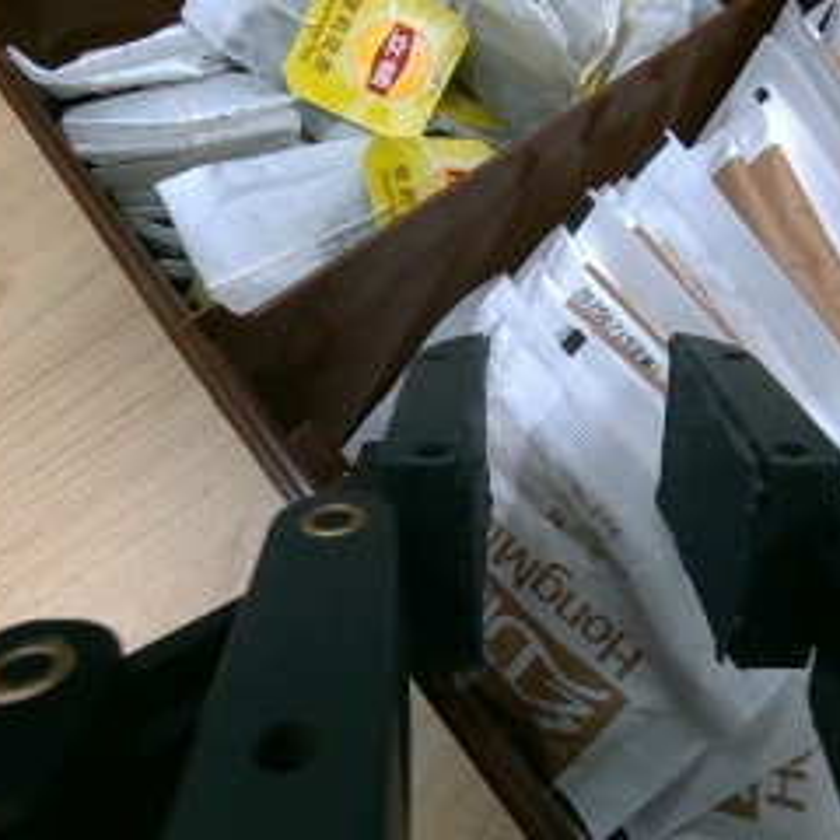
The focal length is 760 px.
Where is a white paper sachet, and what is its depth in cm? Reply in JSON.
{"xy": [271, 211], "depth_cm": 13.1}
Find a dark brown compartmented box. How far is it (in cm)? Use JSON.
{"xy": [295, 362], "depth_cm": 12.3}
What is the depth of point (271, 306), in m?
0.11
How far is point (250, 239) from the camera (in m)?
0.13
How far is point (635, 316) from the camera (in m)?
0.12
